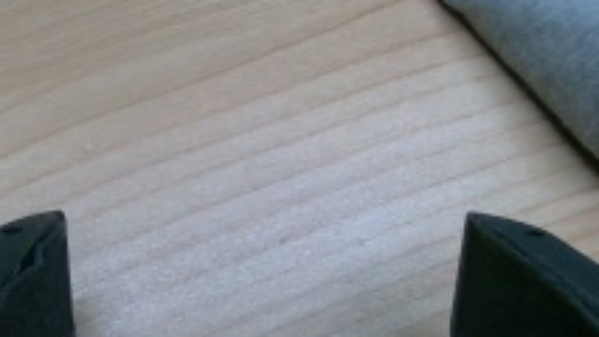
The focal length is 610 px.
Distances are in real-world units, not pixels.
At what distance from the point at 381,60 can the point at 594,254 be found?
0.06m

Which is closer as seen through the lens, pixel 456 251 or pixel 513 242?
pixel 513 242

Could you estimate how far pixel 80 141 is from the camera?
0.400 ft

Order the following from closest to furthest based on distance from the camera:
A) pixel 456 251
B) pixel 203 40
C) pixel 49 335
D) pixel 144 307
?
pixel 49 335, pixel 144 307, pixel 456 251, pixel 203 40

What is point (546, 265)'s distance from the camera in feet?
0.26

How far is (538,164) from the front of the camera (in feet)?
0.47

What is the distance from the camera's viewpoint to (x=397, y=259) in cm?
12.1

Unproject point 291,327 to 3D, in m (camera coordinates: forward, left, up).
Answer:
(0.108, 0.002, -0.028)

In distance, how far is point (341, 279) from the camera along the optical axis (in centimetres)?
11.6

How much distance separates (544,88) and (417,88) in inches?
1.06

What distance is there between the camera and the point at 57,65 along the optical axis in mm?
133

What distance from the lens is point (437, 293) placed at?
0.12m

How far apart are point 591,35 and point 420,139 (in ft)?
0.13

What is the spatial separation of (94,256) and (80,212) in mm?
10

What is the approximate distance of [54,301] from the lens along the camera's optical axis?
77 mm

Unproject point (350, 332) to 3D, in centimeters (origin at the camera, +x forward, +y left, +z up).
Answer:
(11.0, -0.9, -2.9)

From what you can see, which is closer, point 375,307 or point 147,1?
point 375,307

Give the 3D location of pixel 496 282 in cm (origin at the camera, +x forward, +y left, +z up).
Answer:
(8.6, -2.6, -1.5)

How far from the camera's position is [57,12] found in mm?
142

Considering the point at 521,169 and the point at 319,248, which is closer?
the point at 319,248

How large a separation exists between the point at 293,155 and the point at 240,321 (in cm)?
3.9

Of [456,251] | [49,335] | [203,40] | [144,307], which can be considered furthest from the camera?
[203,40]

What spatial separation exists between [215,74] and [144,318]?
0.200 ft
